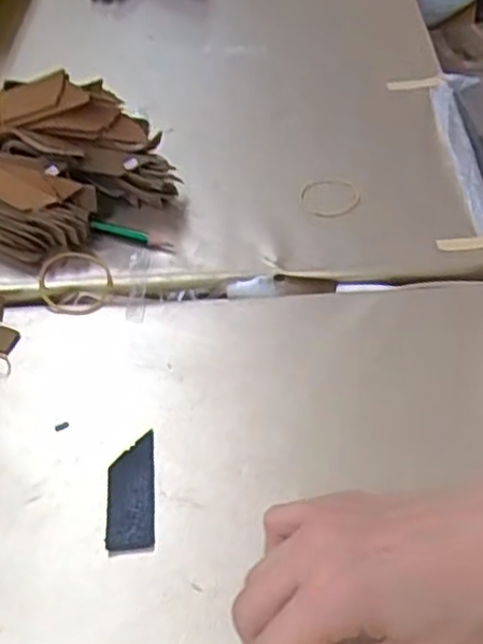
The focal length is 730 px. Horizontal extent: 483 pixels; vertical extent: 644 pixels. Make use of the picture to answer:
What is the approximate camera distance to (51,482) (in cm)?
36.6

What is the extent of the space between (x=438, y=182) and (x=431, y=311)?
0.13 meters

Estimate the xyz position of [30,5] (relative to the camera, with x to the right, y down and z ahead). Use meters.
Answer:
(-0.189, -0.282, 0.716)

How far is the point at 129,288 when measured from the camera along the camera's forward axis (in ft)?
1.50

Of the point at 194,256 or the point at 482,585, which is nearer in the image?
the point at 482,585

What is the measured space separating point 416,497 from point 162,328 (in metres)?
0.20

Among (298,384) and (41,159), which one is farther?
(41,159)

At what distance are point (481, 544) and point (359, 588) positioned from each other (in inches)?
1.88

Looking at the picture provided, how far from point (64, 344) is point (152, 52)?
330mm

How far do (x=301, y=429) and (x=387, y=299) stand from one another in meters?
0.10

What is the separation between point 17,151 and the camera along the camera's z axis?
476 millimetres

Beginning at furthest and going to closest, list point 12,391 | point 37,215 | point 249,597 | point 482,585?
point 37,215
point 12,391
point 249,597
point 482,585

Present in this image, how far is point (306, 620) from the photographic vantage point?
0.23 meters

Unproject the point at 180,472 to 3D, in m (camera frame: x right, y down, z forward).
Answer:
(-0.031, 0.076, 0.362)

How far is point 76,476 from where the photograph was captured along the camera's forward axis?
1.199ft

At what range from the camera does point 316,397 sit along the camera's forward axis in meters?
0.39

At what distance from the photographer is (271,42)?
0.64 m

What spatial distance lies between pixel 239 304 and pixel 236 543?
0.509 feet

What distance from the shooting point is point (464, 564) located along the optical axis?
0.24 m

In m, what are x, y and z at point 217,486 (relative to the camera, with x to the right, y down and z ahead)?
(-0.012, 0.082, 0.357)

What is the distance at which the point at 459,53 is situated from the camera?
3.575ft

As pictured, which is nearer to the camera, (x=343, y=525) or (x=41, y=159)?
(x=343, y=525)

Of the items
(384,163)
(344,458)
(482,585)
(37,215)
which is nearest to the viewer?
(482,585)
